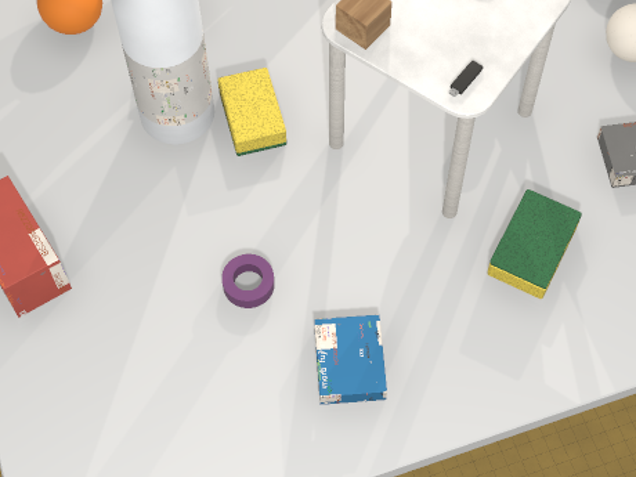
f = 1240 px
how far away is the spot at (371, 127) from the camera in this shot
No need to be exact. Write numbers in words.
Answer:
one hundred forty-seven centimetres
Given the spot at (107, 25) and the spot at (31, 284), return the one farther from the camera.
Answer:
the spot at (107, 25)
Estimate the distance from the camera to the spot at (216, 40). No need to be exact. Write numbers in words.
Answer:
one hundred fifty-two centimetres
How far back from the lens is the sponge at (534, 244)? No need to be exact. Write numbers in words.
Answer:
one hundred thirty-six centimetres
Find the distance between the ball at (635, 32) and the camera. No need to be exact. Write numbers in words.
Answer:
one hundred forty-five centimetres
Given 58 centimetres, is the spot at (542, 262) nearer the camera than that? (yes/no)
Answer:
no
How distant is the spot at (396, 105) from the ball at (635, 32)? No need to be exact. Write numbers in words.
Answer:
thirty centimetres
